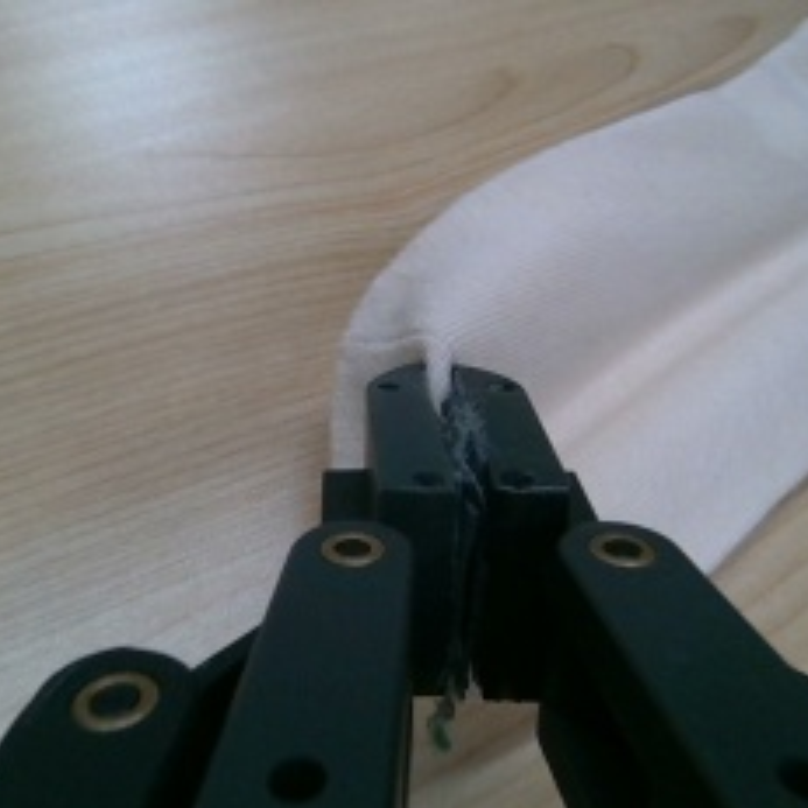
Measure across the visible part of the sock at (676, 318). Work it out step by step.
Real size ≈ 8.0 cm
Opposite edges: (565, 144), (787, 491)
Size in pixels = √((787 − 565)² + (491 − 144)²) = 412 px
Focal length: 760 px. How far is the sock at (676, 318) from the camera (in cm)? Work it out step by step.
Depth = focal length × real size / size in pixels = 760 × 8.0 / 412 = 14.8 cm
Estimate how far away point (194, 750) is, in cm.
6.0
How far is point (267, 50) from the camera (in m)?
0.19
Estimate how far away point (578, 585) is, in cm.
6.9
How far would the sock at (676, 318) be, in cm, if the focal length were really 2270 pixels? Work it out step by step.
Depth = focal length × real size / size in pixels = 2270 × 8.0 / 412 = 44.1 cm
